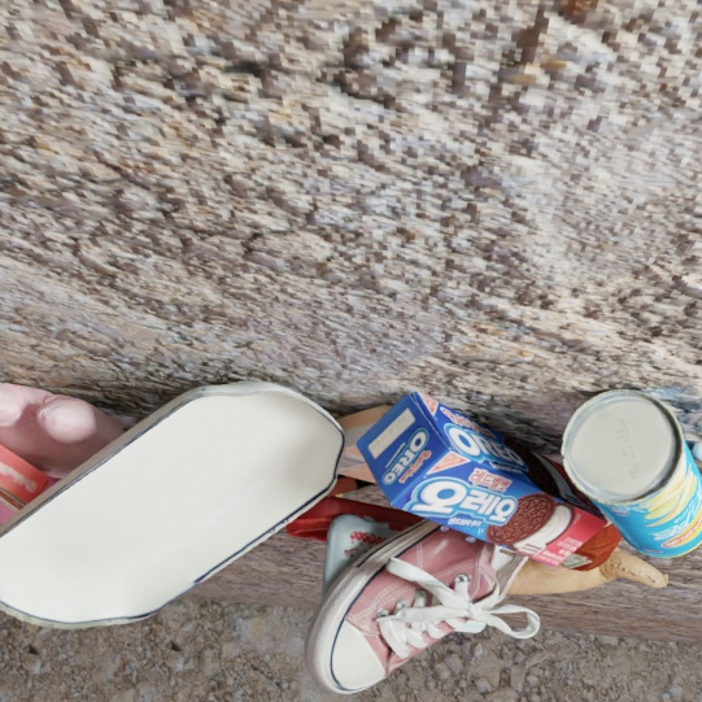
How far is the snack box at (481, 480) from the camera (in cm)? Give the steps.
Endpoints: (347, 430), (606, 559)
Real size ≈ 19.6 cm
Size in pixels = sqrt((606 - 347)^2 + (559 - 430)^2) = 289 px
Focal length ≈ 1190 px
Depth = focal length * real size / size in pixels = 1190 * 19.6 / 289 = 80.7 cm
